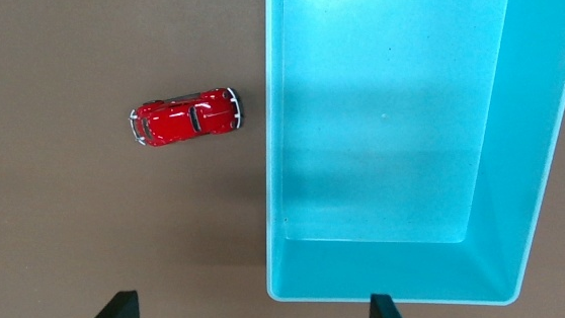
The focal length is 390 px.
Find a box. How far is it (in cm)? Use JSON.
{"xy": [272, 120], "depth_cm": 33.1}
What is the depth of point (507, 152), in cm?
37.4
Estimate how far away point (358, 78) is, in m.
0.408
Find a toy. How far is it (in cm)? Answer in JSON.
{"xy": [187, 115], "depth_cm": 38.1}
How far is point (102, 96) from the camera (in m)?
0.421
